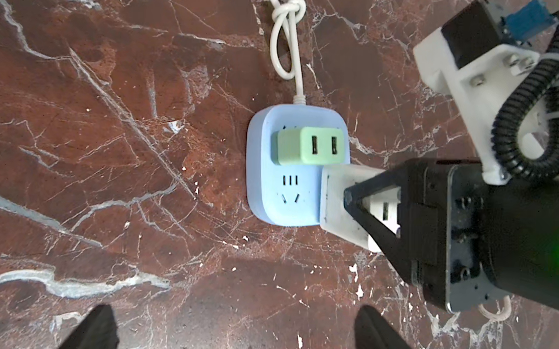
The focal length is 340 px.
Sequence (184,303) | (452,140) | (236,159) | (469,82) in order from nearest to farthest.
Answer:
(469,82) → (184,303) → (236,159) → (452,140)

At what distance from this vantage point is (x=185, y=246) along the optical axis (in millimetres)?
277

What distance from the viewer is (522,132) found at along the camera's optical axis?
183 mm

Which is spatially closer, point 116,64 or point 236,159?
point 116,64

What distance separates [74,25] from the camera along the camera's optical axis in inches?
8.84

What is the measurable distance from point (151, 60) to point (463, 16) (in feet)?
0.698

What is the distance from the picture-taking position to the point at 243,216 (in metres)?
0.306

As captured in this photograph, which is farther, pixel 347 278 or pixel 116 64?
pixel 347 278

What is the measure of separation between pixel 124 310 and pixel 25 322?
6.2 cm

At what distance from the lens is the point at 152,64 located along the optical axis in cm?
25.7

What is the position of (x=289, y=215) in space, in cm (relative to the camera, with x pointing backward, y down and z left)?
(-29.1, 3.0, -0.7)

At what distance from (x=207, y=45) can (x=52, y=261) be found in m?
0.194

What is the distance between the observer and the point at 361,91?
1.270ft

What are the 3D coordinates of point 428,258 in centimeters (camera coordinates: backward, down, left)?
(-19.1, 3.8, -7.4)

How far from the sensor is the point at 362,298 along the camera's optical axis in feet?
1.271

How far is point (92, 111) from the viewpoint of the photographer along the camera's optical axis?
0.234m

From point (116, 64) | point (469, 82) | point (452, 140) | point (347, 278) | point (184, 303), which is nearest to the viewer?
point (469, 82)

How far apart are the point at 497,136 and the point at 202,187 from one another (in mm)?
202

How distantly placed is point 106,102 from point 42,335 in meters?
0.153

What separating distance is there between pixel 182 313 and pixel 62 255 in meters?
0.100

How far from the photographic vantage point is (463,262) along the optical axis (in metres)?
0.188

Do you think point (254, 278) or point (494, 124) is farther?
point (254, 278)

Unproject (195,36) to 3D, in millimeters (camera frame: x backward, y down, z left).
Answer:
(-277, -111, 72)
